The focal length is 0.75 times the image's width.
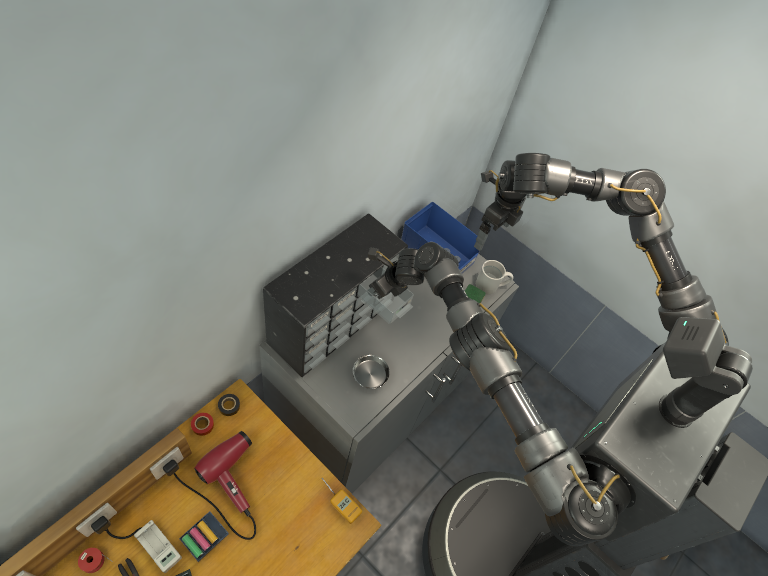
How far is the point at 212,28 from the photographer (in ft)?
2.901

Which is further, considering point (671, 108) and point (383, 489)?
point (383, 489)

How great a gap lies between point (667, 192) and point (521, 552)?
131.3cm

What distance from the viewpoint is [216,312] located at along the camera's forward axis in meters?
1.445

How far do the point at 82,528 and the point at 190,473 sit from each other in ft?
0.944

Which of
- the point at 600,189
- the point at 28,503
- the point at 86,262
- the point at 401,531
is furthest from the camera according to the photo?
the point at 401,531

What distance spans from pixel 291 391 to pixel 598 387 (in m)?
1.465

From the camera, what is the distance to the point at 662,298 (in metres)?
1.303

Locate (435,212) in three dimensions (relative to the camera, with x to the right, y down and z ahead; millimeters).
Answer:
(180, -264, 2027)

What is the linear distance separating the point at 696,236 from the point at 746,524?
1.378 m

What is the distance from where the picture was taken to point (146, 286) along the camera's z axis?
1169 mm

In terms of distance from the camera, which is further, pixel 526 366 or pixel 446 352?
pixel 526 366

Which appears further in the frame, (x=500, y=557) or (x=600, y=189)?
(x=500, y=557)

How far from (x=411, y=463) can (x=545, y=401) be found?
2.319 feet

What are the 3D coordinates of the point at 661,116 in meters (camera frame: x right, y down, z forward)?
(0.812, -0.502, 1.700)

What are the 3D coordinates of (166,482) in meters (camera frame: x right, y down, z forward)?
(-0.589, 0.527, 1.573)

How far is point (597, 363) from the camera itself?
8.160 feet

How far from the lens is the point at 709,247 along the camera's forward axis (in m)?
1.828

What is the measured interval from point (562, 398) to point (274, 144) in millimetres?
2007

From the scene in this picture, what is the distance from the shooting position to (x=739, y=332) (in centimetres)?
192.5

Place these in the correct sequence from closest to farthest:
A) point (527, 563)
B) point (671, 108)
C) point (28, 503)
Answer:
point (28, 503) → point (671, 108) → point (527, 563)

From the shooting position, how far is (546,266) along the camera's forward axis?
2.372 metres

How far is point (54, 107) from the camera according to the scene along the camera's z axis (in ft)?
2.543
